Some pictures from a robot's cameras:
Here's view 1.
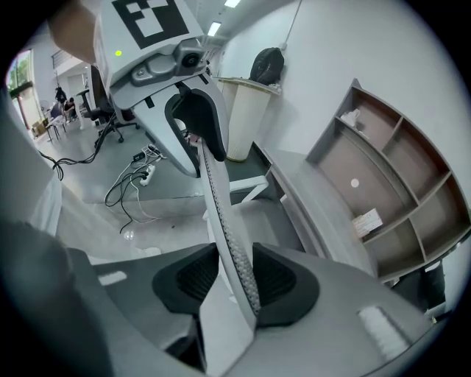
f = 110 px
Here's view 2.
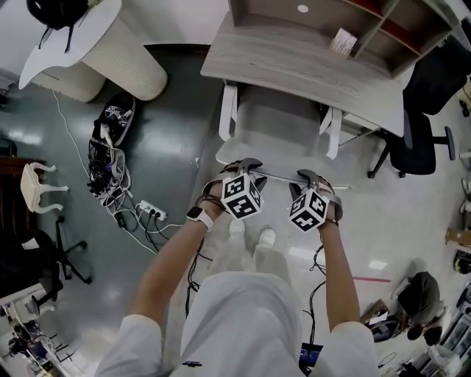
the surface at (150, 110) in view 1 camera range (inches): 2.8
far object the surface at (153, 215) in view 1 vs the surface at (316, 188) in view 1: surface at (153, 215) in view 1
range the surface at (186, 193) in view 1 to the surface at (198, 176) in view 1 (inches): 29.3
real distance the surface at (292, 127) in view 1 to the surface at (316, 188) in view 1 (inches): 26.8
